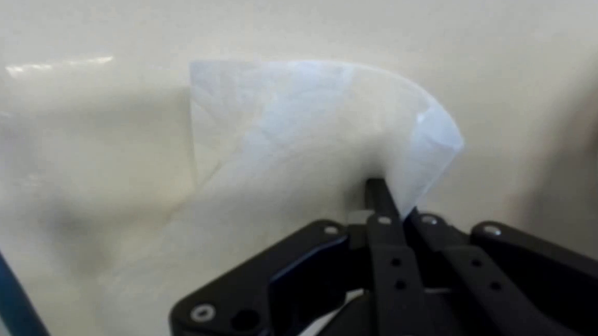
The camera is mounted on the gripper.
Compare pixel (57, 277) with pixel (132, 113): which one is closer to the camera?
Pixel (132, 113)
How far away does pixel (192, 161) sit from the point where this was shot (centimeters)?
Around 15.5 centimeters
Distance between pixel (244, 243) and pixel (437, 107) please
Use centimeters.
Around 10.2 centimeters
